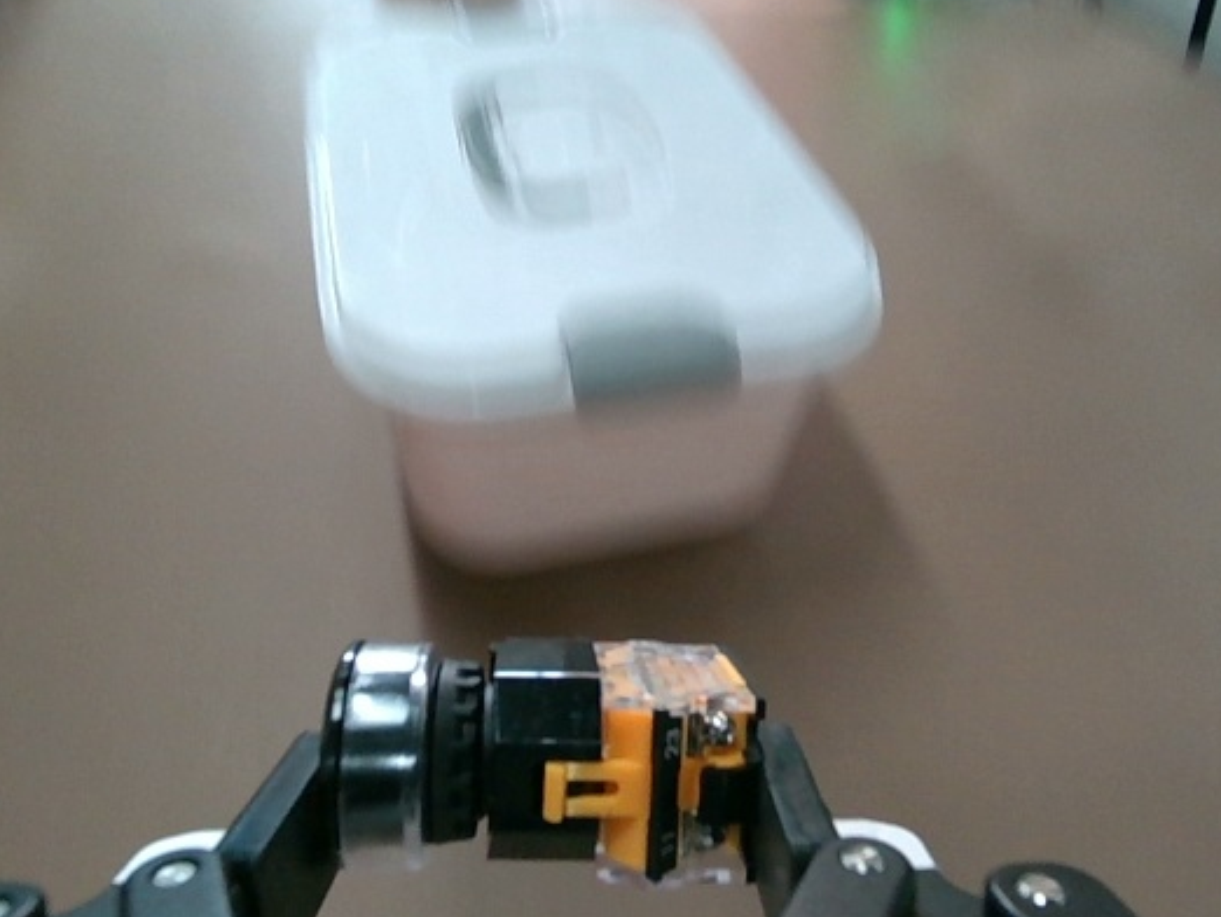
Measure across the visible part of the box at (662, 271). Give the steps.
Actual size ≈ 24.8 cm
Edges: (319, 300), (874, 254)
Apparent size = √((874 - 319)² + (300 - 254)²) = 557 px
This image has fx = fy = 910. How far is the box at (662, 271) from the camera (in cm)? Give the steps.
Distance = focal length × actual size / apparent size = 910 × 24.8 / 557 = 40.5 cm
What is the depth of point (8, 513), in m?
0.475
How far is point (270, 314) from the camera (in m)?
0.601
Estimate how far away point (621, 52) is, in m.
0.536
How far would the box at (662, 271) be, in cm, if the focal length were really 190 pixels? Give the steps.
Distance = focal length × actual size / apparent size = 190 × 24.8 / 557 = 8.5 cm
